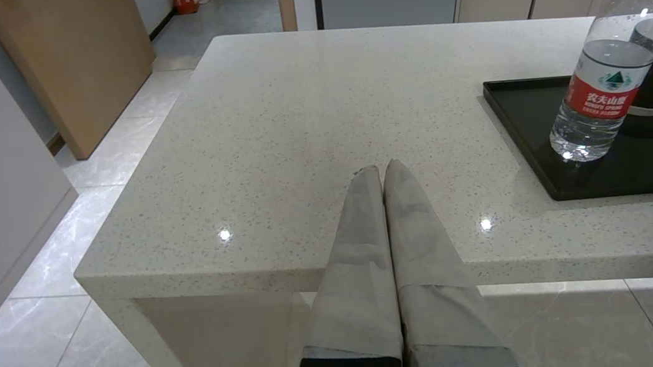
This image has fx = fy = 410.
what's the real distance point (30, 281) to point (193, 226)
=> 114cm
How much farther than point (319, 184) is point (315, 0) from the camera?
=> 132cm
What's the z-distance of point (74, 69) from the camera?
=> 170cm
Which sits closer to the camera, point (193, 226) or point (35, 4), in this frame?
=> Point (193, 226)
